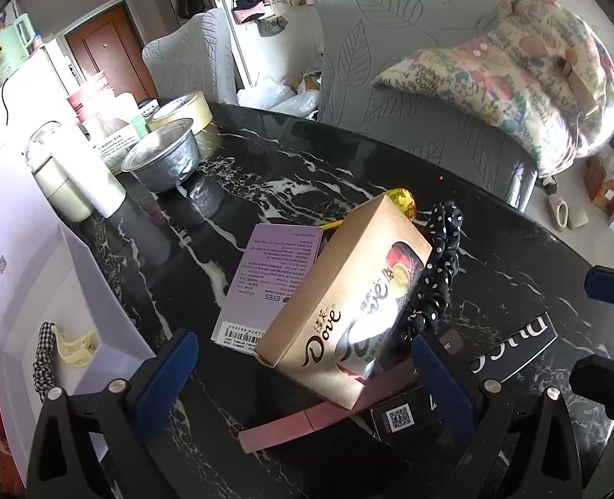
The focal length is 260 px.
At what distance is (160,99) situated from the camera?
1.944ft

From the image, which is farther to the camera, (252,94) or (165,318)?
(252,94)

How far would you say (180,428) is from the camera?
12.1cm

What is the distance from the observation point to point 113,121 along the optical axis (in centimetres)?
27.3

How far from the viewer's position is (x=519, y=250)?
150mm

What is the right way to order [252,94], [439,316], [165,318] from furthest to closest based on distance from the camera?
[252,94] → [165,318] → [439,316]

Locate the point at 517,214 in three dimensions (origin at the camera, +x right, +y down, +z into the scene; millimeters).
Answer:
(184, -32, 168)

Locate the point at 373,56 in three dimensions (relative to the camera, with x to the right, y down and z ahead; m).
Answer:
(0.109, -0.315, 0.323)

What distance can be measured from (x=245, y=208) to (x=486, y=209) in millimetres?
209

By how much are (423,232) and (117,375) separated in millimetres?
227

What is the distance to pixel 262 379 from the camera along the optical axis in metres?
0.136

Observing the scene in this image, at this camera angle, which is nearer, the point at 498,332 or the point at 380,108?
the point at 498,332

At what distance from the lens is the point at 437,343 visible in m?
0.091

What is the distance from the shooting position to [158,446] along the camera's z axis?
4.46 inches

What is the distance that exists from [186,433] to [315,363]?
0.110m

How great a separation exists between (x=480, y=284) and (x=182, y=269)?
8.86 inches

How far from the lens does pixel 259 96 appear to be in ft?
5.314

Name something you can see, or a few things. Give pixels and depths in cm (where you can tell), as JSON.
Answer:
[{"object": "black marble table", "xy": [285, 181], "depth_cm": 23.0}, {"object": "lilac box", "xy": [270, 270], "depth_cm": 15.9}, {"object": "polka-dot scrunchie", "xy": [438, 266], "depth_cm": 13.2}, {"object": "gold Dove box", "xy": [341, 295], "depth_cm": 10.4}, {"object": "foil bowl", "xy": [165, 160], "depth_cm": 21.9}, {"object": "printed cushion", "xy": [526, 84]}]
